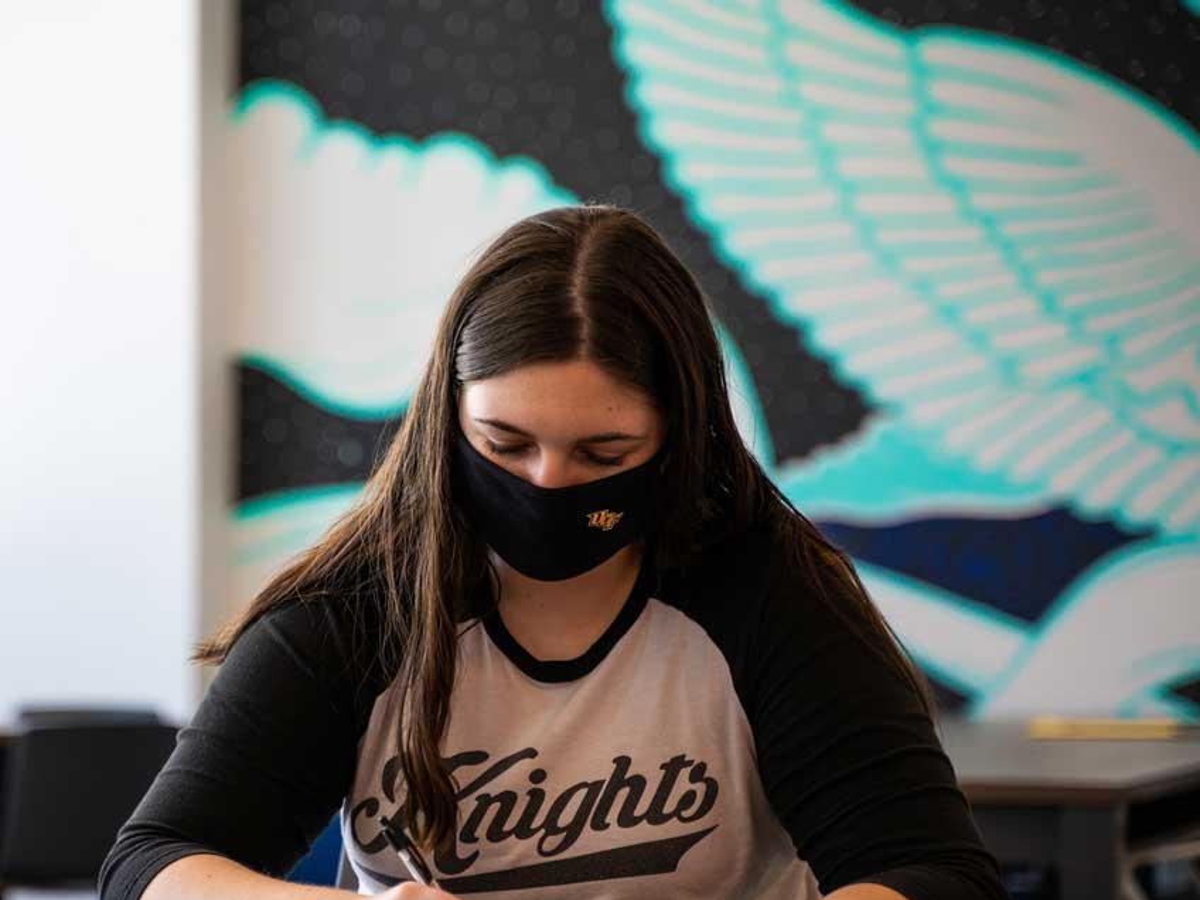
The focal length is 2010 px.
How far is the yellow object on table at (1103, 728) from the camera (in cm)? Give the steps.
Endpoints: (1026, 727), (1199, 727)
Physical size ~ 35.1 cm
Apparent size = 1199 - 1026 = 173 px
Depth = focal length * physical size / apparent size = 2010 * 35.1 / 173 = 407.8 cm
